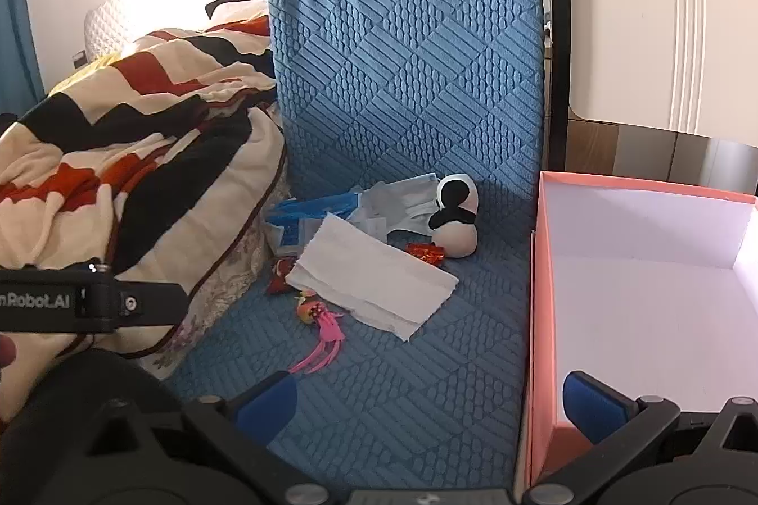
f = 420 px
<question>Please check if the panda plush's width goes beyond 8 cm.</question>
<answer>No</answer>
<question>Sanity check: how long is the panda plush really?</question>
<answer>Approximately 10.4 cm</answer>
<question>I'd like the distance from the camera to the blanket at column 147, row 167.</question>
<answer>Approximately 43.8 cm</answer>
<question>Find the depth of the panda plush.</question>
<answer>Approximately 51.8 cm</answer>
